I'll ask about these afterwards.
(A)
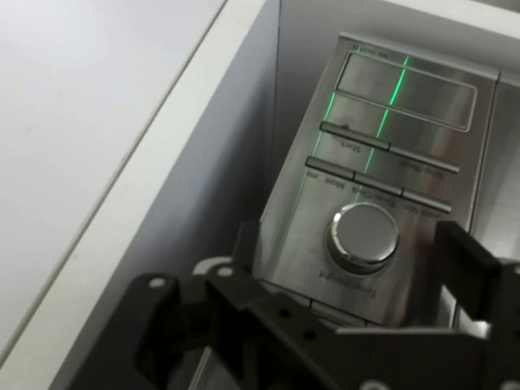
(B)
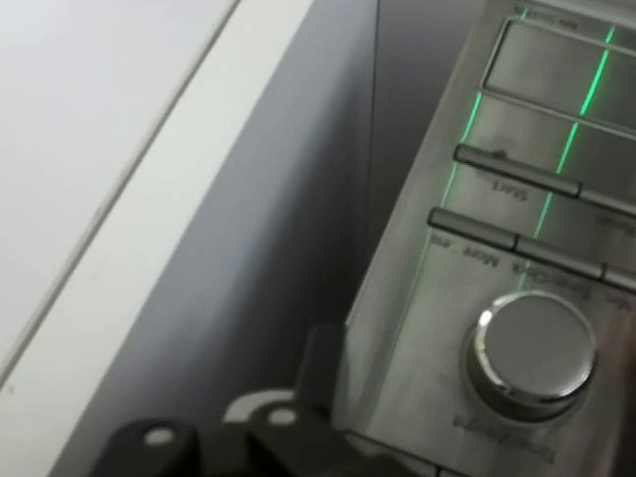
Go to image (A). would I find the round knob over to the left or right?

Right

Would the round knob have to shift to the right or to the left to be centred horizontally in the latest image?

Left

